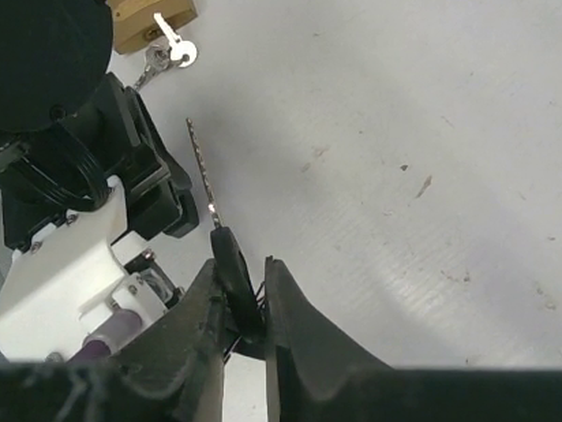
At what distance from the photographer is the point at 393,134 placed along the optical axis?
1.060 feet

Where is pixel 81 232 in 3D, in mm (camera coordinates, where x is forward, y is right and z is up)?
(197, -76, -8)

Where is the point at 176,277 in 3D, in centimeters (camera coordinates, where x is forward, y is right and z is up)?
(35.0, -6.9, -4.4)

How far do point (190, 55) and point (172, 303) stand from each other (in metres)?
0.232

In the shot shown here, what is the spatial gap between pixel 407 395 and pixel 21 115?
134 mm

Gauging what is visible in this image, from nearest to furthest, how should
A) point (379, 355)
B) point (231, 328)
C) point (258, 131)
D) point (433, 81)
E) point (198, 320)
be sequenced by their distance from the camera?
point (198, 320) → point (231, 328) → point (379, 355) → point (433, 81) → point (258, 131)

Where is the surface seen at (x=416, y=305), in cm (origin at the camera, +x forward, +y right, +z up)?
(29.9, 7.5, -5.2)

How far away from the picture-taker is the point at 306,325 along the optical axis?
0.096 metres

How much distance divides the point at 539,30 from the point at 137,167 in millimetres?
241

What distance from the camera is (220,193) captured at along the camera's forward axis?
35.2 centimetres

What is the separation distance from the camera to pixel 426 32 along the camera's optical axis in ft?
1.083

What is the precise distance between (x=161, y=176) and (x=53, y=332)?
0.265ft

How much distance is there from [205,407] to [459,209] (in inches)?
9.98

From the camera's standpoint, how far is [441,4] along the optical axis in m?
0.331

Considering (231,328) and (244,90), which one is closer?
(231,328)

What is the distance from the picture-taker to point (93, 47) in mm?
148

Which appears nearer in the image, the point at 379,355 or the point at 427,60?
the point at 379,355

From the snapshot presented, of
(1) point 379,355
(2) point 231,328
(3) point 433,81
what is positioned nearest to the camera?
(2) point 231,328

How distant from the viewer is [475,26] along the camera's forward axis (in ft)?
1.053

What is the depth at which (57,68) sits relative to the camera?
14.2 centimetres

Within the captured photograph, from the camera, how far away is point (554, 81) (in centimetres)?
30.0

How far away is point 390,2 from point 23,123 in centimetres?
27.0
